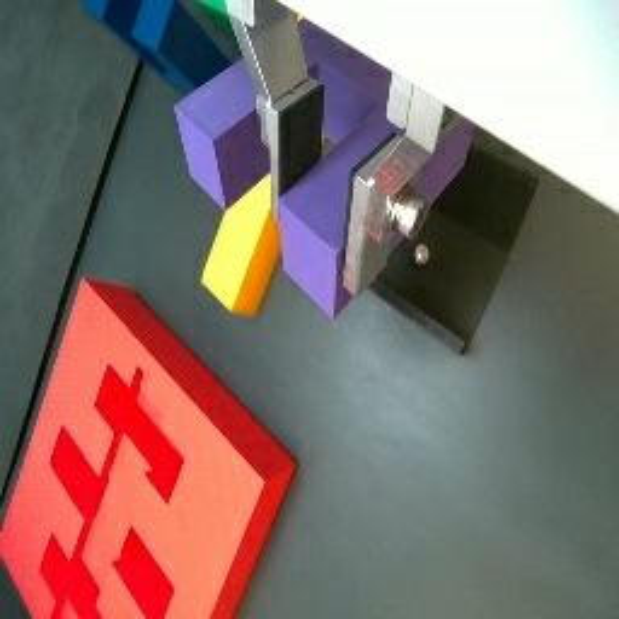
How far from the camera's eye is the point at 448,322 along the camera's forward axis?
10.00 inches

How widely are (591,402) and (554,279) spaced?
0.059m

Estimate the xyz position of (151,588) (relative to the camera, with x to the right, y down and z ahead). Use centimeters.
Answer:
(-12.6, 17.4, 31.4)

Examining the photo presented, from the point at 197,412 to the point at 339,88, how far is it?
194mm

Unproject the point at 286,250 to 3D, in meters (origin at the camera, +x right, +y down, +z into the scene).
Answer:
(-0.007, -0.020, 0.165)

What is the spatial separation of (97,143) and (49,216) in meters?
0.080

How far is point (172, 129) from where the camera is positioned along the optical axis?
1.264 ft

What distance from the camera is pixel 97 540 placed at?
0.333 m

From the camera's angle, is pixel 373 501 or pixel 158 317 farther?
pixel 158 317

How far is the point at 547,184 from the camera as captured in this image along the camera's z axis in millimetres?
240

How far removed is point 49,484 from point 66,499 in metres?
0.026

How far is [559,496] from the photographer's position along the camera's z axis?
0.227 m

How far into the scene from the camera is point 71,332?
350mm

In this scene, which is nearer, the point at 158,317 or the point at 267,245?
the point at 267,245

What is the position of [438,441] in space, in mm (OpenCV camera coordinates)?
(94, 66, 259)

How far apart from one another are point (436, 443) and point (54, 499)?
33.8cm

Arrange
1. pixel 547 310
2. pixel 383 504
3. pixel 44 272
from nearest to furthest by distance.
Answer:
pixel 547 310 < pixel 383 504 < pixel 44 272

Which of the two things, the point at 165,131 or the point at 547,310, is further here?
the point at 165,131

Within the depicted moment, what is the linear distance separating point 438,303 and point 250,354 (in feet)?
0.519

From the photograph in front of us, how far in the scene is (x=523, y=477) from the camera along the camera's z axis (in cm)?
23.6

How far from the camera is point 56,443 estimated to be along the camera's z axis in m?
0.353

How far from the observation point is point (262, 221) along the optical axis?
28.7cm

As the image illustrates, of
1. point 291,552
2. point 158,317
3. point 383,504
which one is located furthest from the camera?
point 158,317
